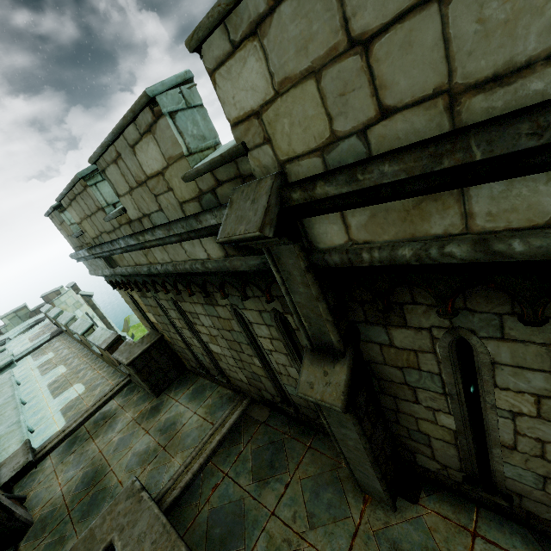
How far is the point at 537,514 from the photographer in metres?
3.11

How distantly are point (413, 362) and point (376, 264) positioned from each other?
1409 mm

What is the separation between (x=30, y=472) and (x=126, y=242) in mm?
8012

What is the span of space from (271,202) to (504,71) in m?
1.46

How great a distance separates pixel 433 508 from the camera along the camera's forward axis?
3.83 m

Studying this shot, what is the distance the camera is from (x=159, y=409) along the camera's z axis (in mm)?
7867

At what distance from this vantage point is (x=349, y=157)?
188cm

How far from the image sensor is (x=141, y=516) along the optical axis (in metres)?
4.71

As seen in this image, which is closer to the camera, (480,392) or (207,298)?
(480,392)

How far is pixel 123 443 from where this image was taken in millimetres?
7254

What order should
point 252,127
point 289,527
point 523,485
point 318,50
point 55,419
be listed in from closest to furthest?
point 318,50 → point 252,127 → point 523,485 → point 289,527 → point 55,419

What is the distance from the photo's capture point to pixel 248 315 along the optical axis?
4512 mm

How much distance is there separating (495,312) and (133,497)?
21.3 feet

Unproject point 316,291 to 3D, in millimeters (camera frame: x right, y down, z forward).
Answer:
(404, 157, 2723)

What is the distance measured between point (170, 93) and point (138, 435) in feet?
26.3

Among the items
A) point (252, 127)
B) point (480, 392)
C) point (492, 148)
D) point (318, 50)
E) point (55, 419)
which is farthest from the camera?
point (55, 419)

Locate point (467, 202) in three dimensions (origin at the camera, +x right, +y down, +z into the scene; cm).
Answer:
(114, -43, 163)

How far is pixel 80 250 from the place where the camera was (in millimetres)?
7242

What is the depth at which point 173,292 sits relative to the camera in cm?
591

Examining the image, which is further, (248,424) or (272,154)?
(248,424)

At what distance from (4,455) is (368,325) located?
11696mm

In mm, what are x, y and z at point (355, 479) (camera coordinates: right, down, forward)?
(1217, 3078, 4164)

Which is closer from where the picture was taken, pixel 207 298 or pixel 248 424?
pixel 207 298
